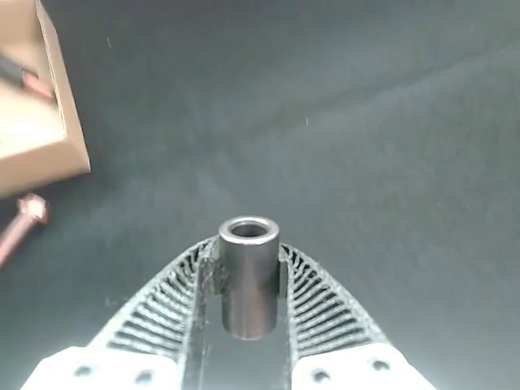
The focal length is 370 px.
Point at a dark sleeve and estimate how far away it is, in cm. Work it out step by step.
Pixel: (249, 277)
Edges: (245, 340), (247, 216)
Size in the image = √((247 − 245)² + (340 − 216)²) = 124 px
Physical size ≈ 4.1 cm
Depth = focal length × physical size ÷ size in the image = 370 × 4.1 ÷ 124 = 12.2 cm
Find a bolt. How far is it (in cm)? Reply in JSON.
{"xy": [20, 223], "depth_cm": 25.2}
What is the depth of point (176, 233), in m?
0.26
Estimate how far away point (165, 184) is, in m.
0.28
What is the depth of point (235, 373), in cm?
22.3
